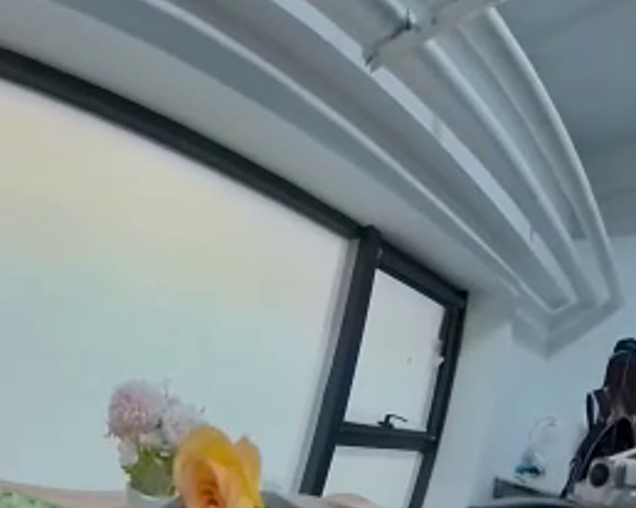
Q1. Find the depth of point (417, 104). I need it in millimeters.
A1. 1194 mm.

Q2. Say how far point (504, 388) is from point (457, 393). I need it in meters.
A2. ~0.245 m

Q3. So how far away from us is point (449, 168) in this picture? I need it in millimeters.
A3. About 1401 mm.

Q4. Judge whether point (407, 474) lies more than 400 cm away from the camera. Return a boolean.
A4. False

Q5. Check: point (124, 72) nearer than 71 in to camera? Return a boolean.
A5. True

